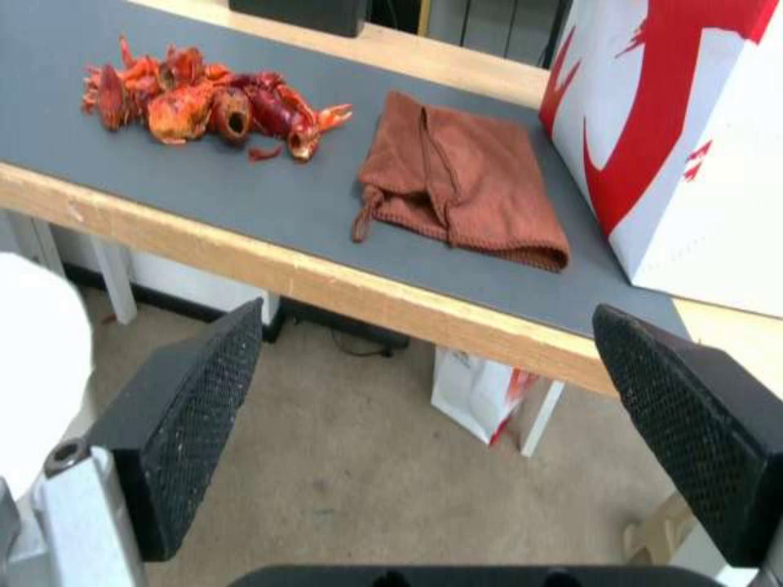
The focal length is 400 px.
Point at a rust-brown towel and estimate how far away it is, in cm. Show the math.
Location: (447, 174)
Endpoints: (364, 165), (544, 191)
Span in the image = √((544 − 364)² + (191 − 165)²) = 182 px
Physical span ≈ 16.0 cm
Distance from the camera = focal length × physical span ÷ span in the image = 400 × 16.0 ÷ 182 = 35.2 cm
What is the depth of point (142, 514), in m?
0.067
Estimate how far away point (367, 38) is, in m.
0.713
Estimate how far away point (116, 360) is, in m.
1.112
